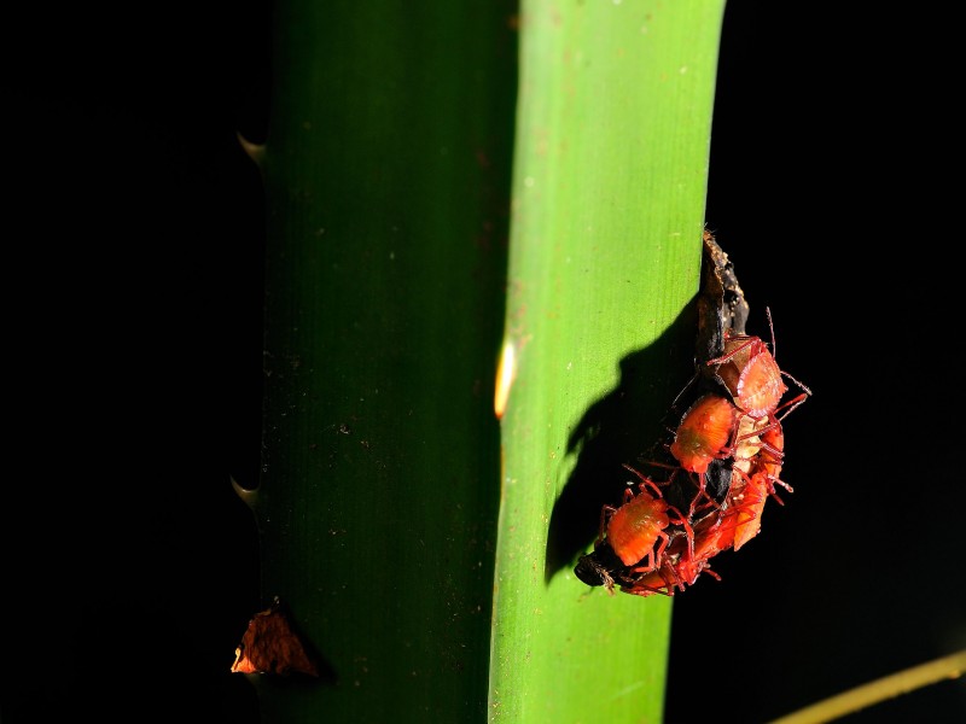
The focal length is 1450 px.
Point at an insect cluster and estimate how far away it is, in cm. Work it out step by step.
Position in the image: (704, 456)
Opposite edges: (650, 594), (733, 268)
Span in the image = √((733 - 650)² + (594 - 268)²) = 336 px
Actual span ≈ 4.1 cm
Distance from the camera = focal length · actual span / span in the image = 1450 · 4.1 / 336 = 17.7 cm
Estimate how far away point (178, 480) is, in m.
0.195
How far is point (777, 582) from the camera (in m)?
0.243
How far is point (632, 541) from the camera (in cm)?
17.5
